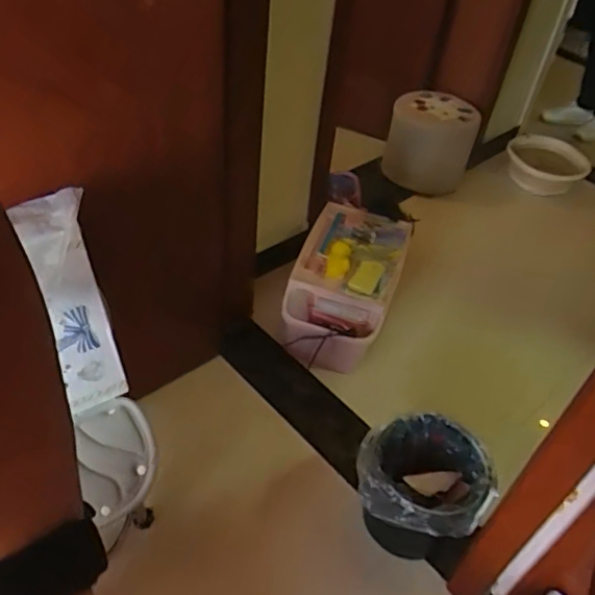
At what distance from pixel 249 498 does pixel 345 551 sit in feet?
0.762

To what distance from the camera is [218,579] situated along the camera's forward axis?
1201 mm

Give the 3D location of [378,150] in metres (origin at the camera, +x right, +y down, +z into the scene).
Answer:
(0.327, -0.593, 2.402)

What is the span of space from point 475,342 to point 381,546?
997 mm

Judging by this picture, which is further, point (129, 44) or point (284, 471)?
point (284, 471)

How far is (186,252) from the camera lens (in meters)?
1.674

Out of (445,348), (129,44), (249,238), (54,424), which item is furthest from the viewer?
(445,348)

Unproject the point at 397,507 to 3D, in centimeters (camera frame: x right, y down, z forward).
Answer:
(17.8, 37.5, 106.3)

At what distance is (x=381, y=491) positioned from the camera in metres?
1.075

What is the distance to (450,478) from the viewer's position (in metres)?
1.231

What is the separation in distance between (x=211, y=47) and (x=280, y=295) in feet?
2.267

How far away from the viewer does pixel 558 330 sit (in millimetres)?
1895

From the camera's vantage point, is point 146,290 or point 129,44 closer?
point 129,44

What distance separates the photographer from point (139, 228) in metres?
1.633

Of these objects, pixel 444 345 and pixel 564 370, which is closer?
pixel 564 370

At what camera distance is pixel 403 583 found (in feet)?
3.857

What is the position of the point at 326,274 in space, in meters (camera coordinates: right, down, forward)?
(0.075, -0.059, 1.536)

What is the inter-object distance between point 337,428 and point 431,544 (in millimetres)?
360

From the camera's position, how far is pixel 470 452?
1.203m

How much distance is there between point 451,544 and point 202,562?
505 millimetres

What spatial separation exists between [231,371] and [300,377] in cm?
17.4

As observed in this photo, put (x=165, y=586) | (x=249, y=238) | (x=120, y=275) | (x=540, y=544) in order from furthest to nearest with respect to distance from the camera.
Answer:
1. (x=120, y=275)
2. (x=249, y=238)
3. (x=165, y=586)
4. (x=540, y=544)

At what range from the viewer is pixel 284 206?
5.639 ft
